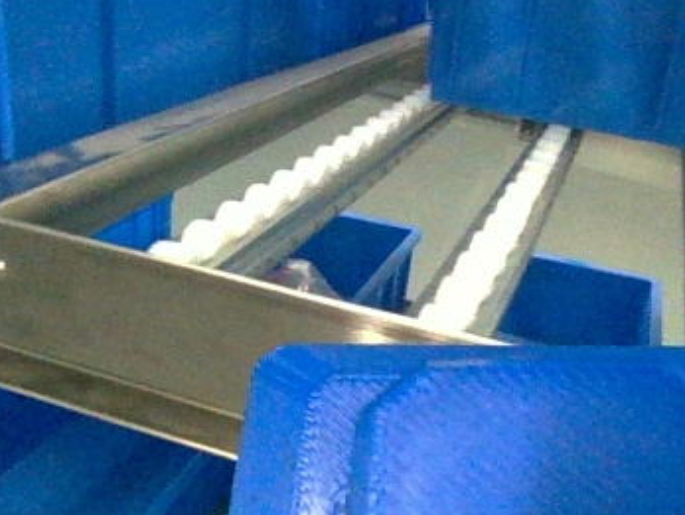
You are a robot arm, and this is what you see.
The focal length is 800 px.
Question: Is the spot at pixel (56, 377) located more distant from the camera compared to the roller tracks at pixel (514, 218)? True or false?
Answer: false

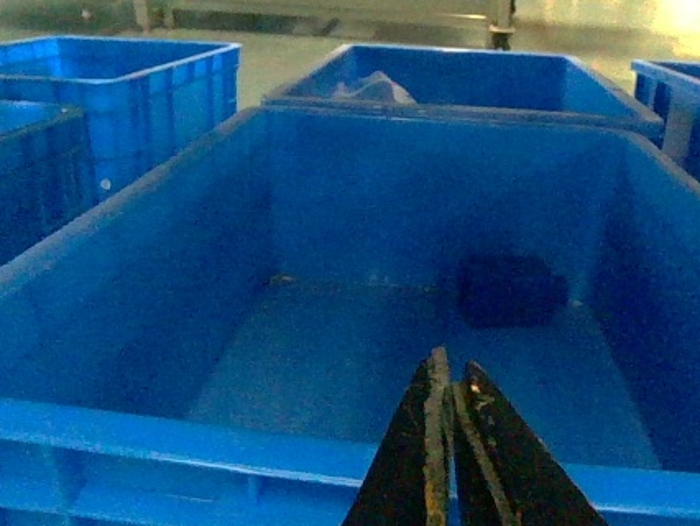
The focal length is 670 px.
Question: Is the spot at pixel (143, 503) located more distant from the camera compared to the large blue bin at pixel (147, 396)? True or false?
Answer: false

